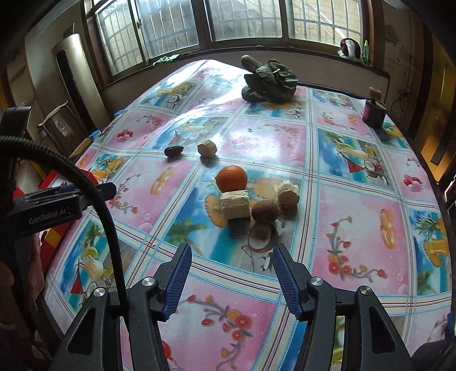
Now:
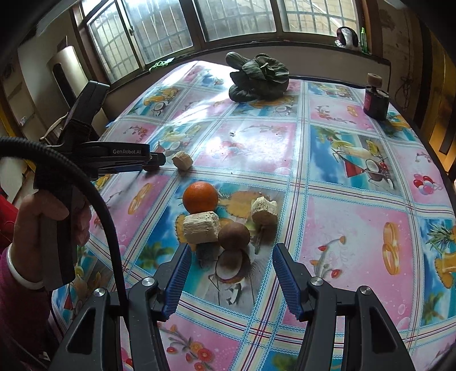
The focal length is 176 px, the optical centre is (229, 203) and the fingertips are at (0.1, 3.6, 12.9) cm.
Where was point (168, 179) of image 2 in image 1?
[192, 164]
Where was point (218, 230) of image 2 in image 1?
[251, 206]
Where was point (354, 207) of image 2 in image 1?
[356, 196]
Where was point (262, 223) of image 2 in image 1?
[285, 203]
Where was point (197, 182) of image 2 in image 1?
[230, 166]
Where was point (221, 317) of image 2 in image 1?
[257, 283]
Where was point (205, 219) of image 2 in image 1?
[242, 196]
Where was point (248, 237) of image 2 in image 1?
[278, 212]
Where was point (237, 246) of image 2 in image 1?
[270, 219]
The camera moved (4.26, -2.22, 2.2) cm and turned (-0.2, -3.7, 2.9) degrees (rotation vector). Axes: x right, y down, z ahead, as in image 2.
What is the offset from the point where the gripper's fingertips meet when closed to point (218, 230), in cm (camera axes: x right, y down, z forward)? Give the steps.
Match in image 1: (251, 206)
Lens distortion: small
With the camera's turn undone = (251, 206) rotated by (0.2, 3.7, -2.9) degrees = (263, 204)
Parallax in x = 263 - 218 = 45 px
Pixels from centre = 263 - 229 = 34 px
Depth = (focal length * move right - pixels from centre * move ahead) / parallax = (176 * 4.26 - 34 * 2.2) / 45 = (749.76 - 74.8) / 45 = 674.96 / 45 = 15.0 cm
Right of the camera = (x - centre x) * depth / focal length = (218 - 229) * 15.0 / 176 = -0.9 cm
Down from the camera = (y - centre y) * depth / focal length = (230 - 203) * 15.0 / 176 = 2.3 cm
From the fingertips = (right, down, depth) - fingertips = (-0.9, 2.3, 15.0) - (0.1, 3.6, 12.9) = (-1.0, -1.3, 2.1) cm
Between the fingers? no
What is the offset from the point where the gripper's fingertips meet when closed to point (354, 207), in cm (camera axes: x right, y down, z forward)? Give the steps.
Match in image 1: (356, 196)
Lens distortion: too large to triangulate
Estimated depth ~ 14.5 cm
Right of the camera ~ 12.6 cm
Down from the camera ~ 0.5 cm
From the fingertips = (right, down, depth) - fingertips = (12.6, 0.5, 14.5) - (0.1, 3.6, 12.9) = (12.5, -3.1, 1.6) cm
Between the fingers? no
